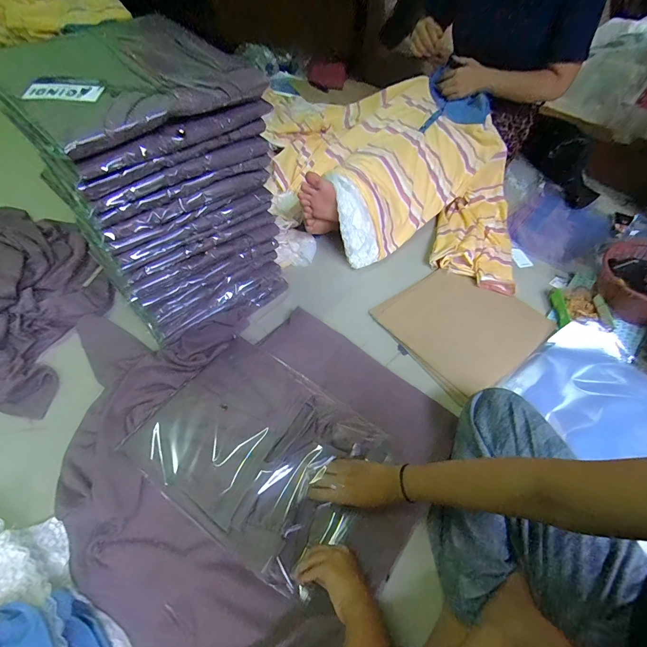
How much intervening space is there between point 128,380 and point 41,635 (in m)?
0.322

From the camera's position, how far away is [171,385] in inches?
23.23

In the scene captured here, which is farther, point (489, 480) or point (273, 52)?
point (273, 52)

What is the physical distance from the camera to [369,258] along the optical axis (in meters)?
0.796

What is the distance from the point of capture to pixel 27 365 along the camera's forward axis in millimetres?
605

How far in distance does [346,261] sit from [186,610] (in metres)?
0.674

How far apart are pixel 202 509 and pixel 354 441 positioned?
23.8 centimetres

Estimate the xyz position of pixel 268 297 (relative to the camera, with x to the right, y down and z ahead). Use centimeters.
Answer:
(-12.0, -5.6, 73.3)

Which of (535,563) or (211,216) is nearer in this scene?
(535,563)

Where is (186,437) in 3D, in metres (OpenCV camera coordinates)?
(-0.211, 0.175, 0.522)

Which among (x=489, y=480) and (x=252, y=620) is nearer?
(x=489, y=480)

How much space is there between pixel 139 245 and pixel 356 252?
0.461m

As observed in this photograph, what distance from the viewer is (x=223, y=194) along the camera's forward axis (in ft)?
1.674

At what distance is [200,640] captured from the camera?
16.32 inches

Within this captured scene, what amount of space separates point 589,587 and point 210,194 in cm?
66.7

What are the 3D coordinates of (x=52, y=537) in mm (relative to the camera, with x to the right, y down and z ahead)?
(-382, 302, 477)

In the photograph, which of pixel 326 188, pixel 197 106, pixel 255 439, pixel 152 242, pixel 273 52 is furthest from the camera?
pixel 273 52

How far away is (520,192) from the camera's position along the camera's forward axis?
1.004m

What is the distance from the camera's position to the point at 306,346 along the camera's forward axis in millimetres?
645

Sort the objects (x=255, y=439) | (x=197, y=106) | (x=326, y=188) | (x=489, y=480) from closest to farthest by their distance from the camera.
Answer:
(x=489, y=480) → (x=197, y=106) → (x=255, y=439) → (x=326, y=188)

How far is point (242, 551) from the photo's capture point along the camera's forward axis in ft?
1.478

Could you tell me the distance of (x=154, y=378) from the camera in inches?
23.04

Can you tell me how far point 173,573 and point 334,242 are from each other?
670 millimetres
